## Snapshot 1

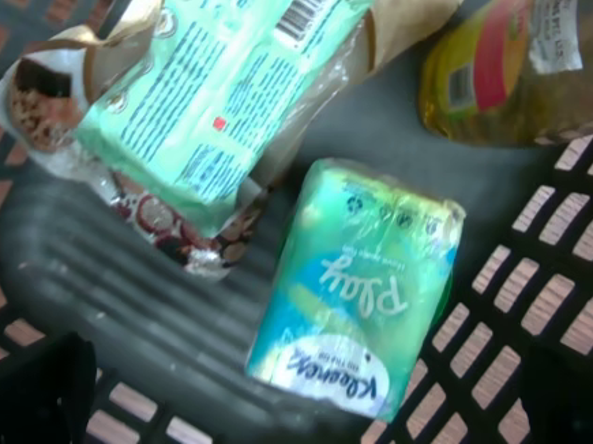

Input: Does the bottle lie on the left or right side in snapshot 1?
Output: Right
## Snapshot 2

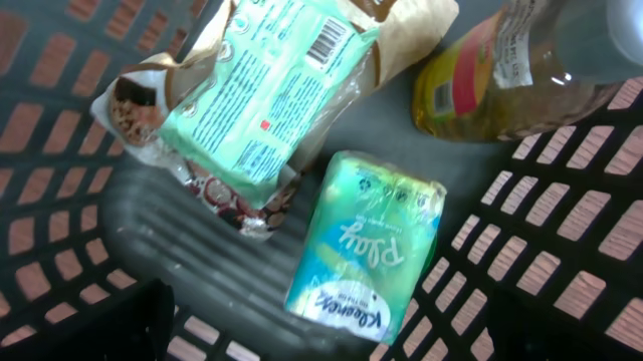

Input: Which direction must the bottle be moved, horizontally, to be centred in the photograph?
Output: Left
